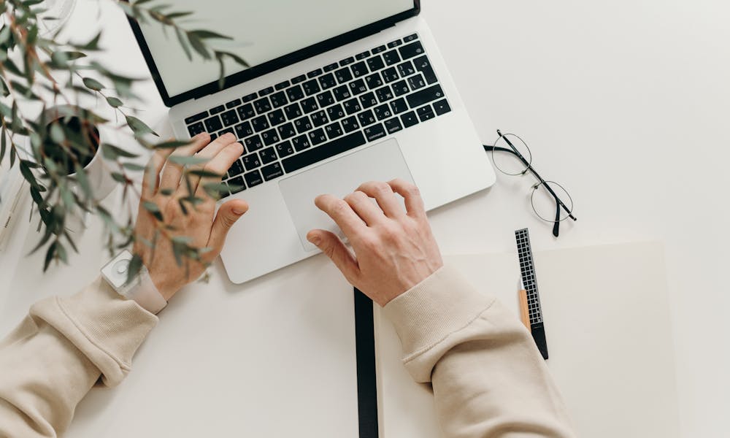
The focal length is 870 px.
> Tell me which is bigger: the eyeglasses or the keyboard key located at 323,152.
Setting the eyeglasses against the keyboard key located at 323,152, the bigger one is the eyeglasses.
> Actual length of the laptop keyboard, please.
Taking its longest dimension, the laptop keyboard measures about 0.278 meters.
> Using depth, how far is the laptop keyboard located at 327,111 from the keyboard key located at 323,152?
The direct distance between the laptop keyboard located at 327,111 and the keyboard key located at 323,152 works out to 0.046 meters.
